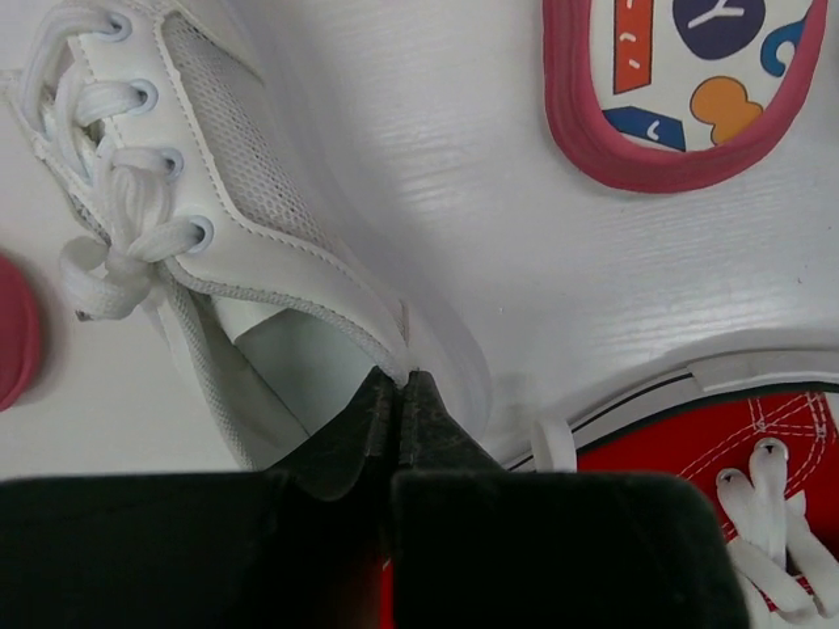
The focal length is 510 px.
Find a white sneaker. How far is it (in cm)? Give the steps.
Position in the image: (138, 95)
Opposite edges: (69, 292), (288, 160)
Apparent size = √((288 − 69)² + (292 − 160)²) = 256 px
Real size ≈ 6.7 cm
Depth = focal length × real size ÷ apparent size = 510 × 6.7 ÷ 256 = 13.3 cm
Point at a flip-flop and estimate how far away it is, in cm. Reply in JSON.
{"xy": [671, 95], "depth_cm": 15.5}
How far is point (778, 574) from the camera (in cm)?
16.9
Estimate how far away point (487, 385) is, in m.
0.225
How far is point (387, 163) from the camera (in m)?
0.210
